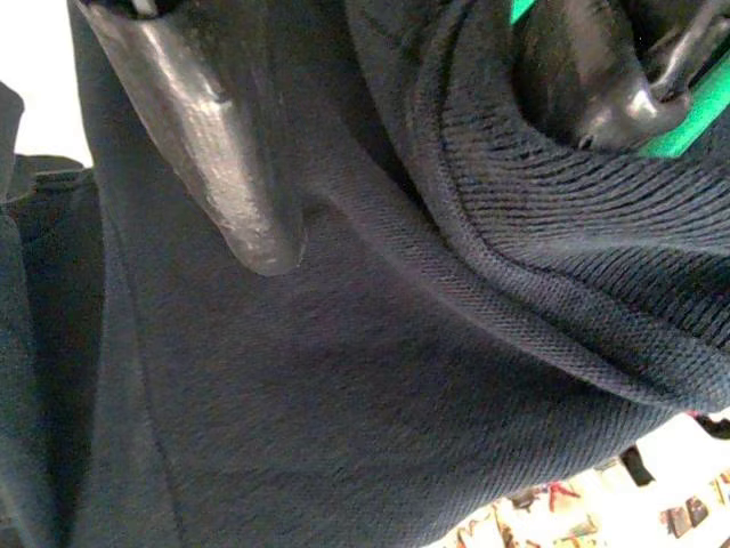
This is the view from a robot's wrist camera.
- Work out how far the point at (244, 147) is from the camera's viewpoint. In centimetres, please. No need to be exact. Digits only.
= 6
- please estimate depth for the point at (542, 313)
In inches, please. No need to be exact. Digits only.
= 3
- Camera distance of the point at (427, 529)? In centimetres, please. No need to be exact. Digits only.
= 8
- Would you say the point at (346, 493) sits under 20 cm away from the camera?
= yes
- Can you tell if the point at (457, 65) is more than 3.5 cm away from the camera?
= yes
